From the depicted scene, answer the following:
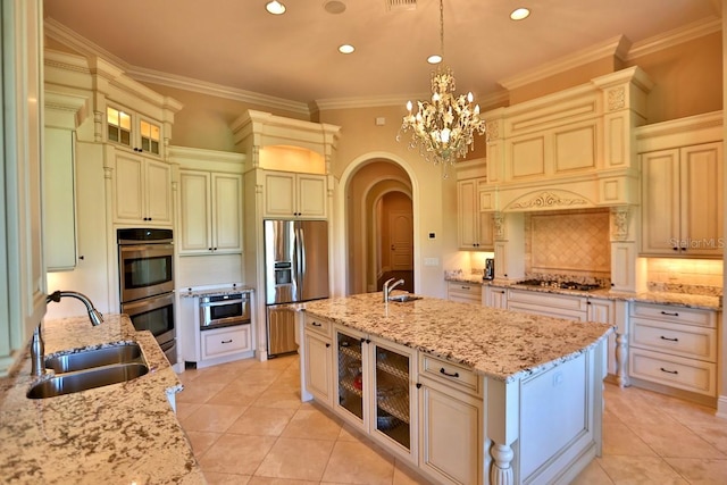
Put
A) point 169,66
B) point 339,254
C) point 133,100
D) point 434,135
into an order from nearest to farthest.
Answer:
point 434,135 < point 133,100 < point 169,66 < point 339,254

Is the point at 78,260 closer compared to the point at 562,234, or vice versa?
the point at 78,260

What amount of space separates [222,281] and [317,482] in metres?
3.00

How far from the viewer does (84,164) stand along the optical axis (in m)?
3.08

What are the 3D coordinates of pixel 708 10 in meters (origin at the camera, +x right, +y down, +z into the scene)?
(2.91, -1.96, 3.22)

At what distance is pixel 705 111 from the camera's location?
347 cm

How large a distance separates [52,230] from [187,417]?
5.68ft

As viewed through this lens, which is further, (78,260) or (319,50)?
(319,50)

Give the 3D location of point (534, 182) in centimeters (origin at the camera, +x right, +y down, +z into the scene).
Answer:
(186, -66, 416)

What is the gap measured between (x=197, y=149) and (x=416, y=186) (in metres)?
2.77

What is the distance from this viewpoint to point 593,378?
2.31 meters

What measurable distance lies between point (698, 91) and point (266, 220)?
4490mm

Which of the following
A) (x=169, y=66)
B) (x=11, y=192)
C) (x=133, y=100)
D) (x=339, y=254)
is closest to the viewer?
(x=11, y=192)

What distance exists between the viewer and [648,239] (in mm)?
3578

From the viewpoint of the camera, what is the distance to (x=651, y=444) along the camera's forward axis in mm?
2607

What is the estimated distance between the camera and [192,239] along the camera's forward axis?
172 inches

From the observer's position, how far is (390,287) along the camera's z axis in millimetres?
3393

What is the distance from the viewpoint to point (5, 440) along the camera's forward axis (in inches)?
47.4

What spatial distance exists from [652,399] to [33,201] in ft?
14.1

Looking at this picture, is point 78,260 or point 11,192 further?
point 78,260

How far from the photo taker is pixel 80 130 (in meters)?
3.05

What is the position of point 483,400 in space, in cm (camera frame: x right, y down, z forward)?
(56, 74, 179)

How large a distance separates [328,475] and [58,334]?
192 cm
